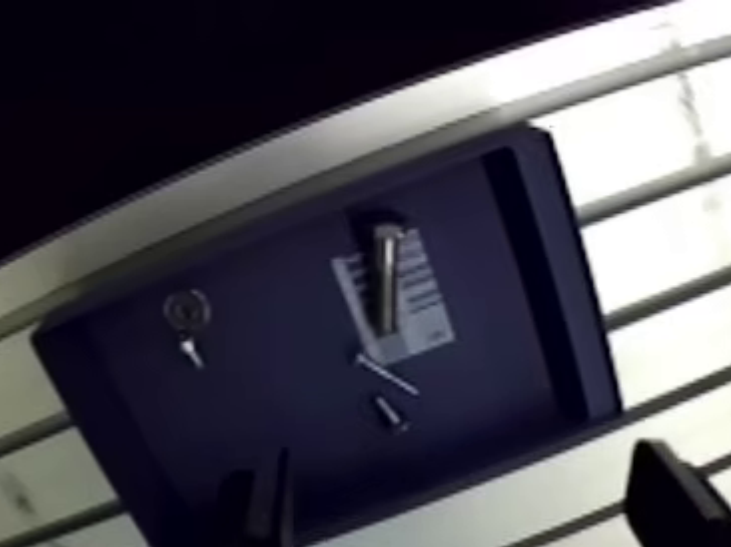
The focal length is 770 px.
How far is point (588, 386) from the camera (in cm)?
29.9
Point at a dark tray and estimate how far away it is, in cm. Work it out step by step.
Pixel: (182, 424)
Endpoints: (96, 454), (585, 269)
Apparent span = sqrt((585 - 96)^2 + (454 - 269)^2) = 523 px
True span: about 20.7 cm
Depth = focal length * true span / apparent span = 770 * 20.7 / 523 = 30.5 cm
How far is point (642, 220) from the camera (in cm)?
30.0
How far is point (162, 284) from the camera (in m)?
0.300
